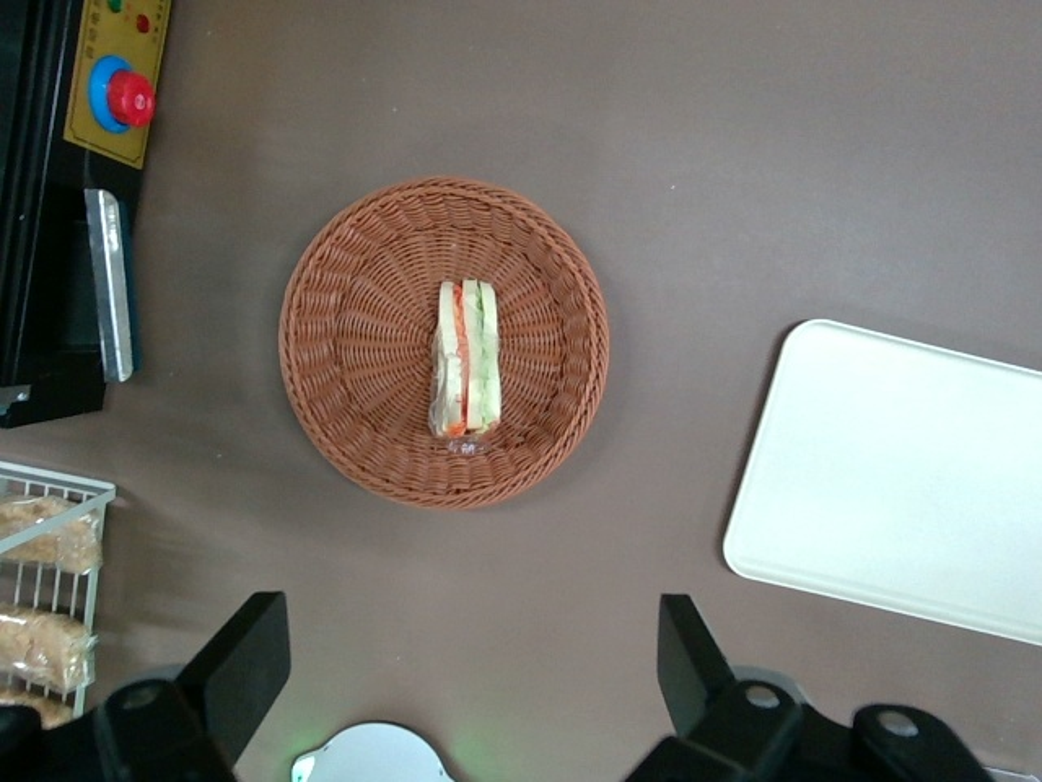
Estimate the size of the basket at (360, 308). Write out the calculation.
Actual span: about 29.3 cm
Opposite edges: (444, 178), (444, 507)
Span in pixels = 507 - 178 = 329 px
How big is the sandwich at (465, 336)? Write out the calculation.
Actual span: about 13.8 cm
Opposite edges: (465, 281), (465, 435)
Span in pixels = 435 - 281 = 154 px
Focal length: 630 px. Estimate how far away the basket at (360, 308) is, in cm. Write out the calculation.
Depth = focal length * actual span / span in pixels = 630 * 29.3 / 329 = 56.1 cm
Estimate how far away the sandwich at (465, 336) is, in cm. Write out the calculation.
Depth = focal length * actual span / span in pixels = 630 * 13.8 / 154 = 56.5 cm
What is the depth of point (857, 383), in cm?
60.9
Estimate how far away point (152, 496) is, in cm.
64.7
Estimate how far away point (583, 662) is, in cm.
66.5
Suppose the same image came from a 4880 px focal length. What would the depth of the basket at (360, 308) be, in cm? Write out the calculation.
Depth = focal length * actual span / span in pixels = 4880 * 29.3 / 329 = 434.6 cm
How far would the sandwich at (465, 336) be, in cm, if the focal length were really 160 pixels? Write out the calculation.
Depth = focal length * actual span / span in pixels = 160 * 13.8 / 154 = 14.3 cm
